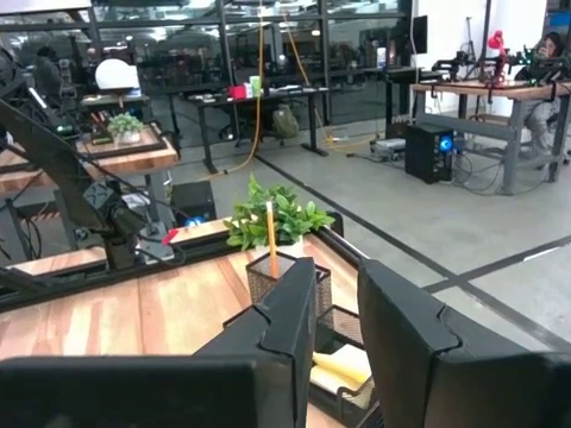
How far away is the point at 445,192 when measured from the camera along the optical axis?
10.713 feet

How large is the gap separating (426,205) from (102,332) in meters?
2.839

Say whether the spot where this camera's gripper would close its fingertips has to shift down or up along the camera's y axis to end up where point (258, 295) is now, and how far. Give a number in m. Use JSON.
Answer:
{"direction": "down", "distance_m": 0.092}

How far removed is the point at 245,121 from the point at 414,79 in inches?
83.09

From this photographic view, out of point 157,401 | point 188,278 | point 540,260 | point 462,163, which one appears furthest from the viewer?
point 462,163

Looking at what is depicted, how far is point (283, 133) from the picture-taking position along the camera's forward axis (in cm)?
477.9

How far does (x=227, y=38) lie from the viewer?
14.732ft

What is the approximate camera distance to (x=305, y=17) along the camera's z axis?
465.7 centimetres

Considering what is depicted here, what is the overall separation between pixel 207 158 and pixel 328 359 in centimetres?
403.3

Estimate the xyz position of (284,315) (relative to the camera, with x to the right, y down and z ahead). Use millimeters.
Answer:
(0, 19, 71)

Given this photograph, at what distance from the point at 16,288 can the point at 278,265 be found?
449mm

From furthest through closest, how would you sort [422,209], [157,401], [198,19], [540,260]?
[198,19] → [422,209] → [540,260] → [157,401]

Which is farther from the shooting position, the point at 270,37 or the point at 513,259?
the point at 270,37

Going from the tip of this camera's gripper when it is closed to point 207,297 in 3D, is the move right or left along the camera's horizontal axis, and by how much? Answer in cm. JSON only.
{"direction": "left", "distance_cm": 14.1}

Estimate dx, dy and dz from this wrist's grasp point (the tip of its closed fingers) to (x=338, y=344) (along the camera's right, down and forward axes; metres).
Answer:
(0.051, 0.148, 0.381)

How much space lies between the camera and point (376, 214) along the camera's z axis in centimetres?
295.6

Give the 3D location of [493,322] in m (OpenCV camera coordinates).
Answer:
(0.959, 0.502, 1.731)

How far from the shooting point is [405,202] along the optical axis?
123.17 inches

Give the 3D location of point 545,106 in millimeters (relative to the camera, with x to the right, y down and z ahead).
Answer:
(2155, -892, 3057)

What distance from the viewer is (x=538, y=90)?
274.9cm

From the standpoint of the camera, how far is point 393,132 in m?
4.330

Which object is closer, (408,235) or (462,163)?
(408,235)

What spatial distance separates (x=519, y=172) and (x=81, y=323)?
384.8cm

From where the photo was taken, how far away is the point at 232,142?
4.936 m

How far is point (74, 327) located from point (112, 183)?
23.2 centimetres

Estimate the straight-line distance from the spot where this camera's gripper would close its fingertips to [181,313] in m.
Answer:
0.539

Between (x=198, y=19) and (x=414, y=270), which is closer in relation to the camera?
(x=414, y=270)
